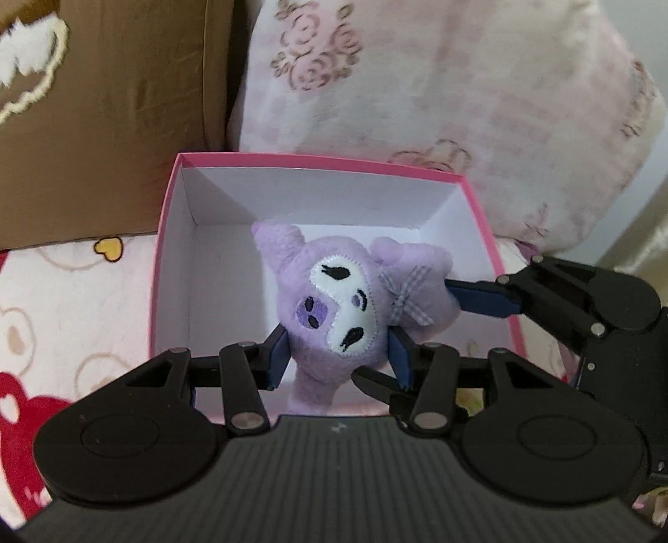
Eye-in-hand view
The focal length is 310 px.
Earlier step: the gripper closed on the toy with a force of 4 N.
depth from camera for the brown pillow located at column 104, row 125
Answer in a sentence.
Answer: The brown pillow located at column 104, row 125 sits 16.8 centimeters from the camera.
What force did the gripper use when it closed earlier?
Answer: It closed with a force of 4 N.
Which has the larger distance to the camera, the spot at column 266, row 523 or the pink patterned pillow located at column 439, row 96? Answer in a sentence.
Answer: Comparing the pink patterned pillow located at column 439, row 96 and the spot at column 266, row 523, the more distant object is the pink patterned pillow located at column 439, row 96.
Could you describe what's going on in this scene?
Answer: A black gripper with blue fingertips is at a purple plush toy, with an open box trimmed in pink behind it. The box sits on a light printed sheet, with a brown cushion and a pale floral pillow behind. Another black gripper reaches in from the right.
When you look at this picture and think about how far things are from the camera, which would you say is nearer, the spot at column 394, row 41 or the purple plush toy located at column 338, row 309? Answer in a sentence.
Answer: Between the spot at column 394, row 41 and the purple plush toy located at column 338, row 309, the one that comes first in depth is the purple plush toy located at column 338, row 309.
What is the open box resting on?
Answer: A sheet with a heart print
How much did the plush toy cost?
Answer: Can't tell from the photo
